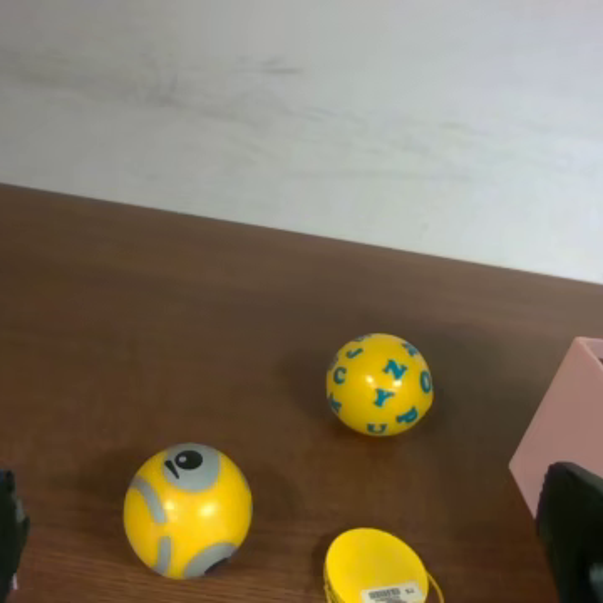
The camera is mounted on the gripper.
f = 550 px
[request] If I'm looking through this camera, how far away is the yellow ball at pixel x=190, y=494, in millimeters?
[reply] 227 mm
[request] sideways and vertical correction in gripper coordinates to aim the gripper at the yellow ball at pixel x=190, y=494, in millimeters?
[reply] 40 mm left, 100 mm down
